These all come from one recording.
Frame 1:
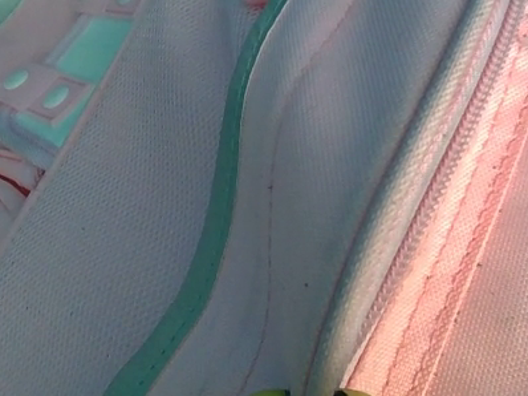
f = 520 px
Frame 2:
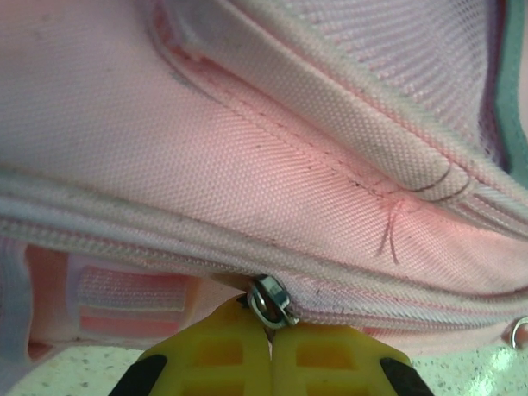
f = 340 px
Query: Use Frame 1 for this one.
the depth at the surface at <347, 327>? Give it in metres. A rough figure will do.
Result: around 0.08 metres
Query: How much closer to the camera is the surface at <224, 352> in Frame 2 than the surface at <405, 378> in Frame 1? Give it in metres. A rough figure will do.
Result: 0.03 metres
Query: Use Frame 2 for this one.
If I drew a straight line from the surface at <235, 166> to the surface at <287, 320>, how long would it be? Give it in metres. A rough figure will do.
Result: around 0.04 metres
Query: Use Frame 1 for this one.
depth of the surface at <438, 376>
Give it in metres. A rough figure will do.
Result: around 0.10 metres
